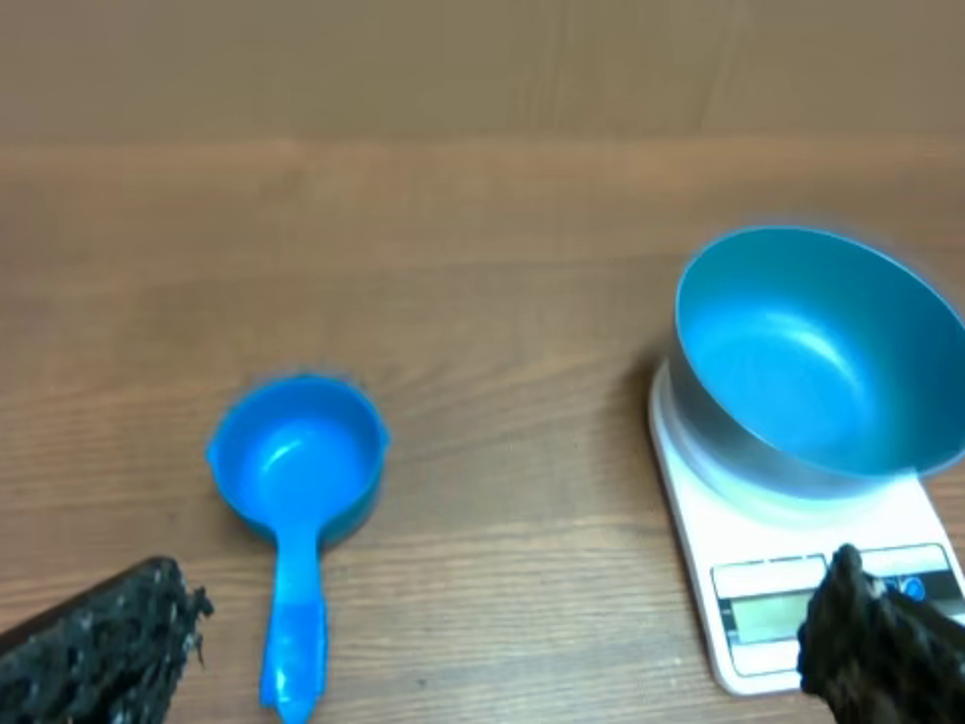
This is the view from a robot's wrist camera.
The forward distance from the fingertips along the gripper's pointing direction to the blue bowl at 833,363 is 30 cm.
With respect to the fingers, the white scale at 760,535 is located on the right.
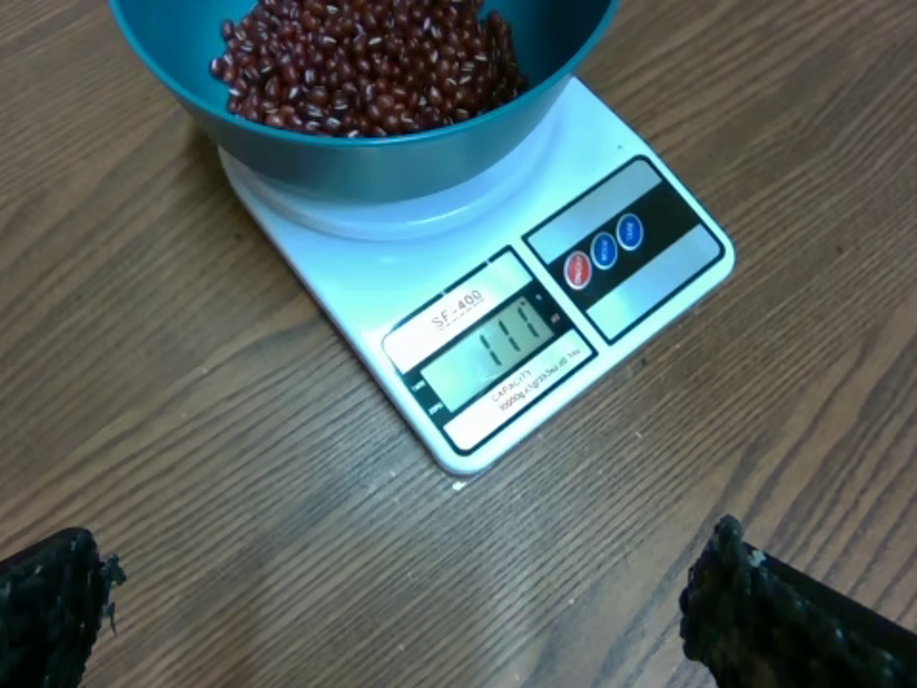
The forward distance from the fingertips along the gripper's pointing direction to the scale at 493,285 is 16 cm.
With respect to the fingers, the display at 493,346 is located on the right.
